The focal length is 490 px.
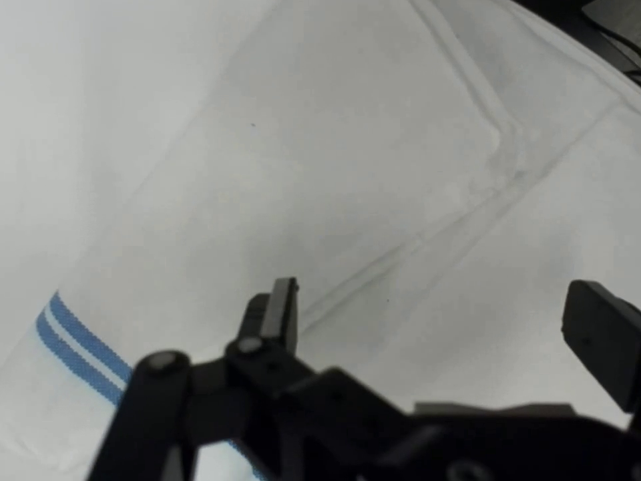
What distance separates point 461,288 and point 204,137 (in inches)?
5.99

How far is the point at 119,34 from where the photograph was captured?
24.9 centimetres

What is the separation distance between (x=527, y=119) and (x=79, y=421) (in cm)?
28.9

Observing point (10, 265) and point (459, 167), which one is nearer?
point (459, 167)

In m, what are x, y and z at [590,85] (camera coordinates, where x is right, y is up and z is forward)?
(0.121, 0.069, 0.216)

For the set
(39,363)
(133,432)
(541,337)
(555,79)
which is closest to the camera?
(133,432)

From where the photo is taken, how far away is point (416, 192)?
0.782 ft

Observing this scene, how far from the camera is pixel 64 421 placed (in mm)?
284

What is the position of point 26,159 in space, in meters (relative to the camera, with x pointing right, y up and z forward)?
(-0.162, 0.044, 0.277)

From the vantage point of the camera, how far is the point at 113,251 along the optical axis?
27.7 centimetres

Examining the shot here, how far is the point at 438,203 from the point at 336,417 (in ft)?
0.551

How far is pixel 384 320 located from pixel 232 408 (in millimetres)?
155

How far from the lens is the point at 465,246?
0.241m

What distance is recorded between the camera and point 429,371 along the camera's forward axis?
26.2 cm

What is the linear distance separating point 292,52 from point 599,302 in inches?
6.74

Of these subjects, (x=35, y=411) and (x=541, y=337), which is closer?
(x=541, y=337)

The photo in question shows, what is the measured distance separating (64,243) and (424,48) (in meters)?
0.222

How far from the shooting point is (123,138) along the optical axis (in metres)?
0.262

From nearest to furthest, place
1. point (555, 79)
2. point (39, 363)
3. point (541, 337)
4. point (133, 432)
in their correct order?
point (133, 432) < point (555, 79) < point (541, 337) < point (39, 363)

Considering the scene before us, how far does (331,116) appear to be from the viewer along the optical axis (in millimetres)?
237

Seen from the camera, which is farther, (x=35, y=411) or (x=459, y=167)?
(x=35, y=411)

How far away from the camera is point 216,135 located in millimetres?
251

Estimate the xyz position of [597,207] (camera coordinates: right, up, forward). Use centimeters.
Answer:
(13.1, 1.6, 22.6)
